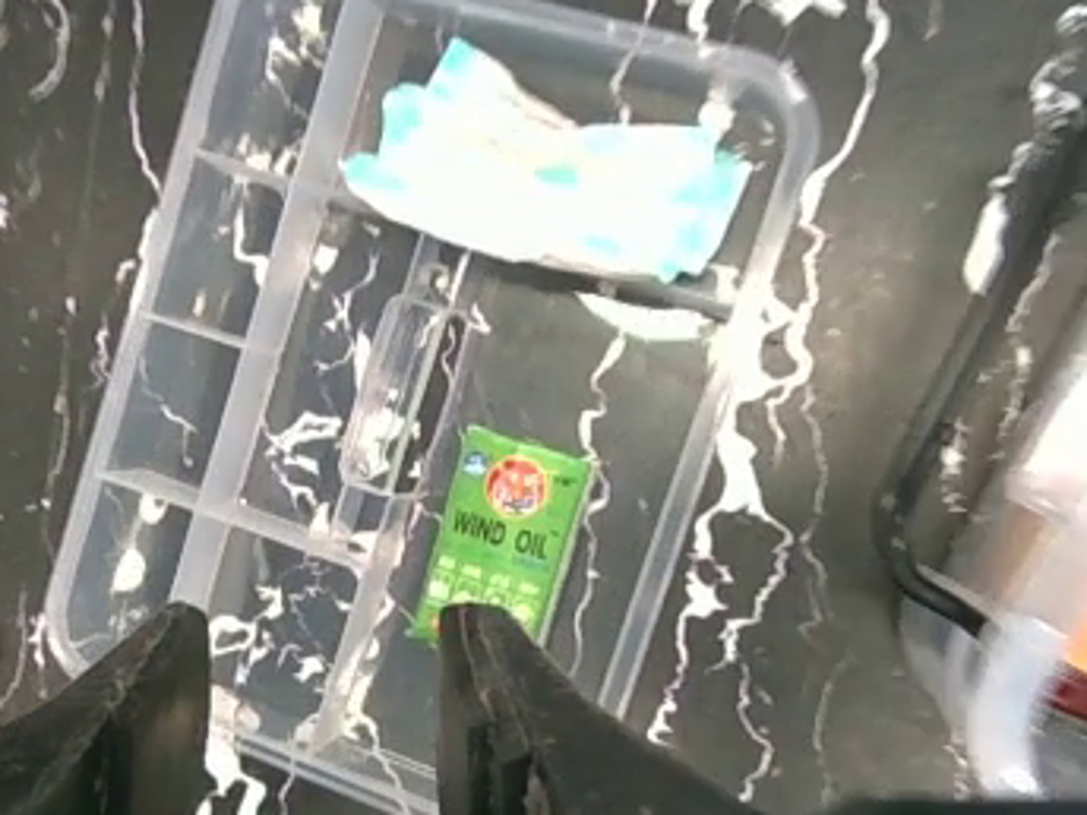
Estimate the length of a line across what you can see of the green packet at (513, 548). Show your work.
Physical size ≈ 3.3 cm
Edge pixels: (439, 529), (568, 563)
Size in the image = √((568 - 439)² + (563 - 529)²) = 133 px
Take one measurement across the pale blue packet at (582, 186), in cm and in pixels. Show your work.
Physical size ≈ 9.3 cm
Edge pixels: (382, 114), (721, 236)
Size in the image = √((721 - 382)² + (236 - 114)²) = 360 px
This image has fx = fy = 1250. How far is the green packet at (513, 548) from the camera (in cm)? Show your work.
Distance from the camera = focal length × physical size / size in the image = 1250 × 3.3 / 133 = 31.0 cm
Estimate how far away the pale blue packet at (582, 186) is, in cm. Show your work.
Distance from the camera = focal length × physical size / size in the image = 1250 × 9.3 / 360 = 32.3 cm
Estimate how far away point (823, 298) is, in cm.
31.1
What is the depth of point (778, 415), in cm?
31.5
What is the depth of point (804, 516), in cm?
31.5
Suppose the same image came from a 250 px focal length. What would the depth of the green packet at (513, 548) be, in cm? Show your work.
Distance from the camera = focal length × physical size / size in the image = 250 × 3.3 / 133 = 6.2 cm
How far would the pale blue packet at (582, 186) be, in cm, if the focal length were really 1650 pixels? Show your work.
Distance from the camera = focal length × physical size / size in the image = 1650 × 9.3 / 360 = 42.6 cm
